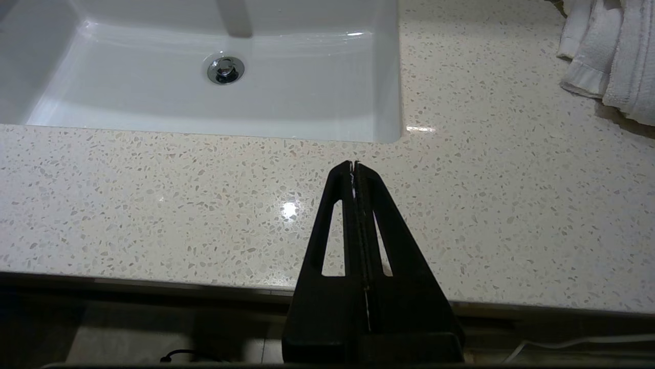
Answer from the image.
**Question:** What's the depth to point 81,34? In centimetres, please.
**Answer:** The camera is 49.3 centimetres from point 81,34.

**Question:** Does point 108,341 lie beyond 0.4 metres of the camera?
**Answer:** Yes

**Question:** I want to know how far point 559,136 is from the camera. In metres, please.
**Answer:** It's 0.254 metres away.

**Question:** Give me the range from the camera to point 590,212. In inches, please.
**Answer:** The camera is 8.8 inches from point 590,212.

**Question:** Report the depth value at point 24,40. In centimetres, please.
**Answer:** About 41.9 centimetres from the camera.

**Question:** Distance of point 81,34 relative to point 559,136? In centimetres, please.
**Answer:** Roughly 63.2 centimetres.

